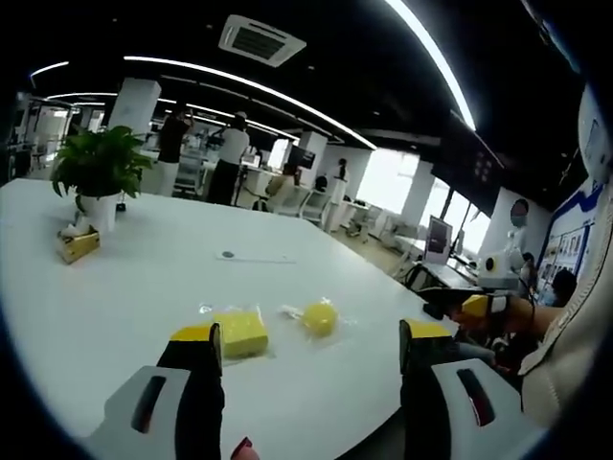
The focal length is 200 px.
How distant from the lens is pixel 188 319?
309mm

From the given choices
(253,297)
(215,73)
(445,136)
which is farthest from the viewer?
(215,73)

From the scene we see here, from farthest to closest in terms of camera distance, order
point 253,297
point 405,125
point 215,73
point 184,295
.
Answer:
point 405,125, point 215,73, point 253,297, point 184,295

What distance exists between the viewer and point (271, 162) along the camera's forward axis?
7079 millimetres

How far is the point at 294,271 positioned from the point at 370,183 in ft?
18.179

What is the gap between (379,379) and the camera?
1.018ft

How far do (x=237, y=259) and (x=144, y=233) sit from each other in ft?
1.118

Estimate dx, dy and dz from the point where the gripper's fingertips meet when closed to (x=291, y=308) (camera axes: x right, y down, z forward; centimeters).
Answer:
(-4.3, 14.1, 34.7)

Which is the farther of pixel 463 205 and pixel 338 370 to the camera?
pixel 463 205

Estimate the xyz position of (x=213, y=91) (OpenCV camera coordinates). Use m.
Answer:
(-2.738, -3.900, 4.237)

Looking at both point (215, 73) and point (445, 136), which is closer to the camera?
point (445, 136)

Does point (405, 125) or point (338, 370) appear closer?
point (338, 370)

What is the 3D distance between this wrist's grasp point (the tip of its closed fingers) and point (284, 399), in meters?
0.237

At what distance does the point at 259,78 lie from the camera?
10.535ft

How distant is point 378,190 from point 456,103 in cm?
386.9

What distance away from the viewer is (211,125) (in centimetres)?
509.2

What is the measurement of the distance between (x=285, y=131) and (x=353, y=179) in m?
3.077

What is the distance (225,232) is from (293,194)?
6.256ft

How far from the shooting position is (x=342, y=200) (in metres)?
4.294

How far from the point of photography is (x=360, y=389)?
278 mm

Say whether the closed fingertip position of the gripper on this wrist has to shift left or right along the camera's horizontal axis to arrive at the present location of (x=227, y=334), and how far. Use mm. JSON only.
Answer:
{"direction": "left", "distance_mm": 131}

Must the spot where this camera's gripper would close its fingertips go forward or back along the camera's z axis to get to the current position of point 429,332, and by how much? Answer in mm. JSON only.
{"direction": "back", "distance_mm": 52}

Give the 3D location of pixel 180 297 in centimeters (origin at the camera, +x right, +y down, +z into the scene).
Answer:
(-27.6, 14.3, 35.0)

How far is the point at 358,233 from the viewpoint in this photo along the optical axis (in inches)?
194.51

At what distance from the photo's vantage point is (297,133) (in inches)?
263.88

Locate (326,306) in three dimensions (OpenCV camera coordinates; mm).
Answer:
(38, 180, 458)

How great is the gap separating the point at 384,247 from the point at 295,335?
4.896m
